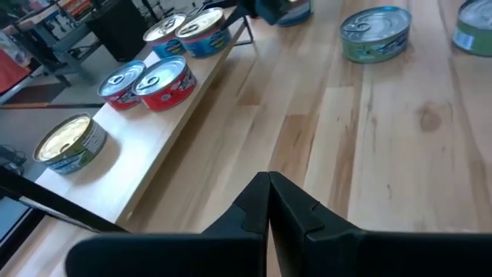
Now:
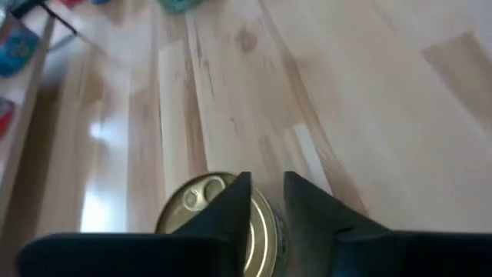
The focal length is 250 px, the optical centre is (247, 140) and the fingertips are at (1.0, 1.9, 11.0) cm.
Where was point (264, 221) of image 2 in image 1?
out of view
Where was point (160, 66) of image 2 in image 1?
[324, 102]
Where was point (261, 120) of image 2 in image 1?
[423, 203]
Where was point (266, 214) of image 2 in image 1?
out of view
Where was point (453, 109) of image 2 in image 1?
out of view
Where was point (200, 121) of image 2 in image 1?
[352, 170]
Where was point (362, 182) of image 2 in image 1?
out of view
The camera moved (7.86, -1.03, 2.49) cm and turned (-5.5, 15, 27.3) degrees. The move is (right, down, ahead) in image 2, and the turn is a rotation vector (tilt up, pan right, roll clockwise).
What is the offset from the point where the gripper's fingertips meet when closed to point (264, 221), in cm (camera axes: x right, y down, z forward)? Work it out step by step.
Same point in image 1: out of view, so can't triangulate
Estimated depth: about 14.7 cm
Right of the camera = (x - centre x) * depth / focal length = (264 - 247) * 14.7 / 250 = 1.0 cm
Down from the camera = (y - centre y) * depth / focal length = (221 - 140) * 14.7 / 250 = 4.8 cm
Offset = (right, down, depth) - fingertips = (1.0, 4.8, 14.7) - (1.0, 1.9, 11.0) = (0.0, 2.9, 3.7) cm
Between the fingers? no
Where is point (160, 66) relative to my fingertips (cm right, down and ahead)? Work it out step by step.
Same point in image 1: (324, 102)
Lens distortion: small
With the camera's turn undone = (324, 102) rotated by (5.5, -15, -27.3) degrees = (229, 64)
Shift in x = 229 - 160 = 69 px
Pixels from centre = 229 - 247 = -18 px
Depth = (focal length * move right - pixels from centre * move ahead) / shift = (250 * 7.86 - (-18) * 2.49) / 69 = (1965 - (-44.82)) / 69 = 2009.82 / 69 = 29.1 cm
Right of the camera: about -10.2 cm
Down from the camera: about -8.7 cm
Offset = (right, down, depth) - fingertips = (-10.2, -8.7, 29.1) - (1.0, 1.9, 11.0) = (-11.2, -10.6, 18.1) cm
Between the fingers? no
